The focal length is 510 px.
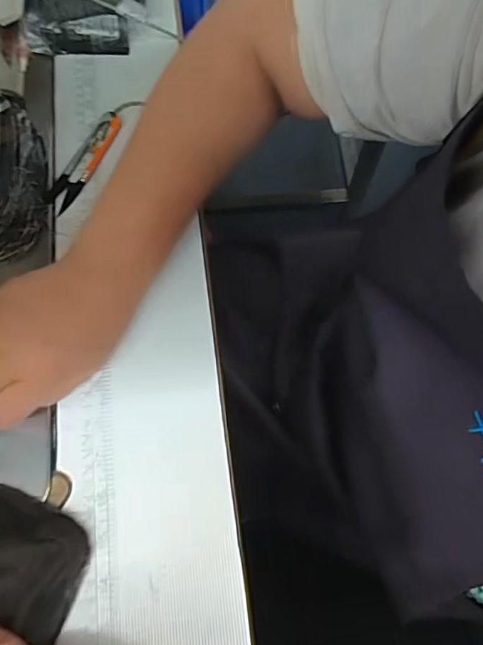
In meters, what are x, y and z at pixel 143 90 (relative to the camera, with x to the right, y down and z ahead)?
(-0.094, -0.222, 0.469)

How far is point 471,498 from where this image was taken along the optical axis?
0.272 meters

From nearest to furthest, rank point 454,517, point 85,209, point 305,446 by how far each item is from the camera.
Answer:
point 454,517 → point 85,209 → point 305,446

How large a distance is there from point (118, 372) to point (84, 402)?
41mm

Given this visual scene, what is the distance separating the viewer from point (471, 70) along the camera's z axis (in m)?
0.248

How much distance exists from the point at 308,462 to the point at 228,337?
0.153 meters

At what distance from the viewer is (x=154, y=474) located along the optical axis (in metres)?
0.348

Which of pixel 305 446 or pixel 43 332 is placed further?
pixel 305 446

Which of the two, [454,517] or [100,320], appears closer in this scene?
[454,517]

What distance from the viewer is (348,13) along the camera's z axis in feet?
0.961

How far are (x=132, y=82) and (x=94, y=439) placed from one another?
32.0cm

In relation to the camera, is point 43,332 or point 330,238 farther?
point 330,238

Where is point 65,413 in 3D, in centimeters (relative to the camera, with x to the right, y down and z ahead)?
(-12.6, 6.3, 37.1)

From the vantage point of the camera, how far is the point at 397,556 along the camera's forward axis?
328 millimetres

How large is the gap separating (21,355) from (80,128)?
0.218 m

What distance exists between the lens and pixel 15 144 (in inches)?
14.14

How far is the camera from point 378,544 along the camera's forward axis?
13.78 inches

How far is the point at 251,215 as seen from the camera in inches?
40.20

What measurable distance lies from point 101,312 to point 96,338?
18 mm

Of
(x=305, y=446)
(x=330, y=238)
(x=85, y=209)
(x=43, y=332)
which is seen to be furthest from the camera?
(x=330, y=238)

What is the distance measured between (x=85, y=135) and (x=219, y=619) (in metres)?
0.374

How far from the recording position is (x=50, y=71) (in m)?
0.449

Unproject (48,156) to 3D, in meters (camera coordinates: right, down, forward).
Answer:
(-0.160, -0.139, 0.414)
